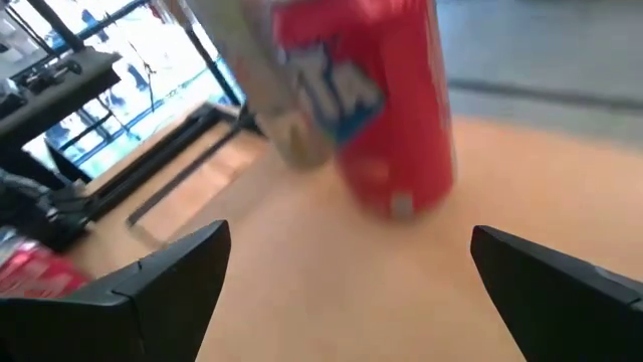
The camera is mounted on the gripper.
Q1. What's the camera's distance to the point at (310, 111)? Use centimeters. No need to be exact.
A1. 14 centimeters

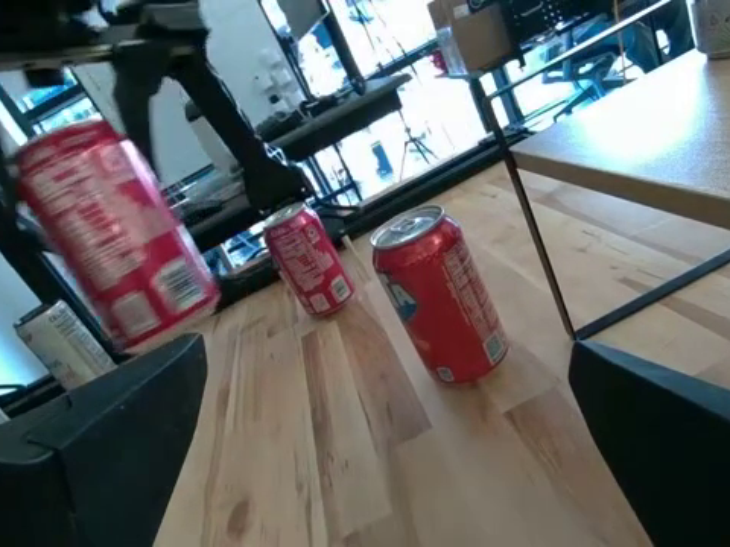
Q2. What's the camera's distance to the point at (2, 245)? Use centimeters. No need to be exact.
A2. 64 centimeters

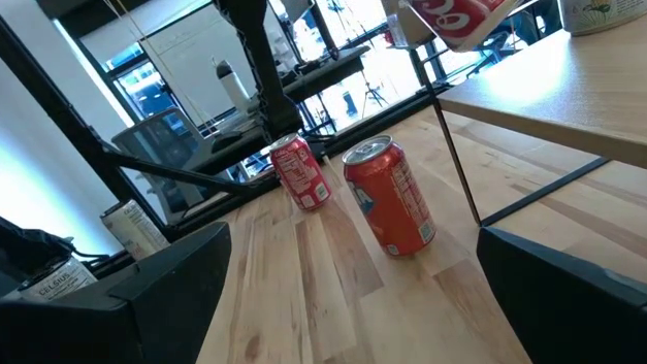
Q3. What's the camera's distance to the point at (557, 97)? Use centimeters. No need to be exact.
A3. 19 centimeters

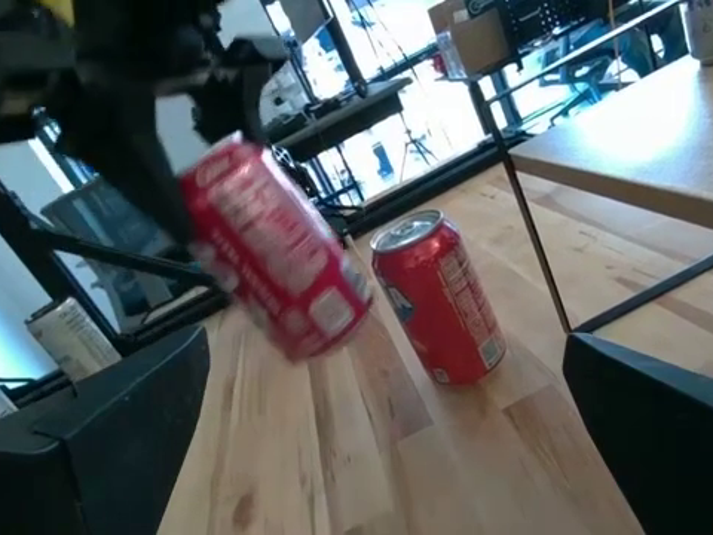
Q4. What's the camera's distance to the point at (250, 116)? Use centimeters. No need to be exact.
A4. 29 centimeters

